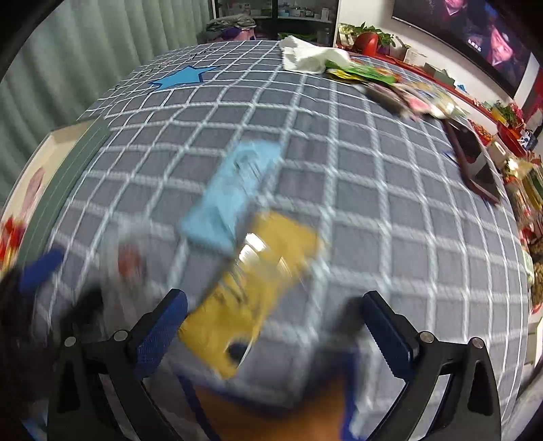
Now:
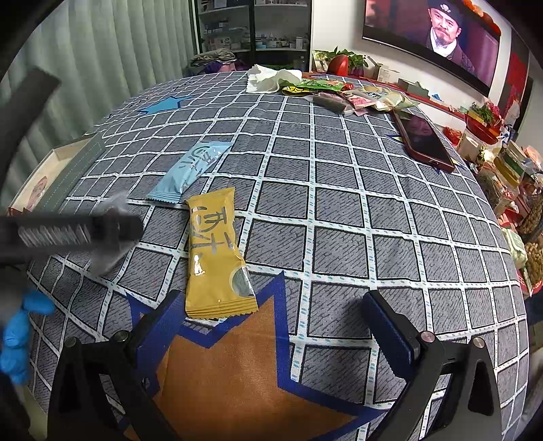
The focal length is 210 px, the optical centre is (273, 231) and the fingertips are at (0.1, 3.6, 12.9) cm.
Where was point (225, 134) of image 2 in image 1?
[270, 130]
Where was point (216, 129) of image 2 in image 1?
[257, 120]
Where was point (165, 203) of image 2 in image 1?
[208, 245]
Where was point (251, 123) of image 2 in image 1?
[302, 117]
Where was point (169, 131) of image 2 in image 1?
[192, 115]
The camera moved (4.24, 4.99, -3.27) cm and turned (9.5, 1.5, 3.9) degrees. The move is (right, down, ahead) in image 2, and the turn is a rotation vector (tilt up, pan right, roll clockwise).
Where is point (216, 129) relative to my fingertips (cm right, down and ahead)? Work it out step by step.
In image 1: (257, 120)
Lens distortion: too large to triangulate
Depth by eye: about 22.3 cm
Right of the camera: about -6.8 cm
Down from the camera: about -12.2 cm
Offset = (right, down, depth) - fingertips = (-6.8, -12.2, 22.3) - (0.1, 3.6, 12.9) = (-6.9, -15.8, 9.4) cm
Between the fingers? no
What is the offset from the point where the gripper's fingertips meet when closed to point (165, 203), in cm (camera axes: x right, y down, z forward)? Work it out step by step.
In image 1: (208, 245)
Lens distortion: noticeable, but triangulation still works here
Corrected for the turn = (208, 245) rotated by (-9.5, -1.5, -3.9) degrees = (202, 286)
Shift in y = 286 - 203 = 83 px
Pixels from centre = 286 - 231 = 55 px
Depth = (focal length * move down - pixels from centre * move ahead) / shift = (210 * 4.99 - 55 * (-3.27)) / 83 = (1047.9 - (-179.85)) / 83 = 1227.75 / 83 = 14.8 cm
Right of the camera: about -8.6 cm
Down from the camera: about -2.3 cm
Offset = (right, down, depth) - fingertips = (-8.6, -2.3, 14.8) - (0.1, 3.6, 12.9) = (-8.7, -5.9, 1.9) cm
Between the fingers? no
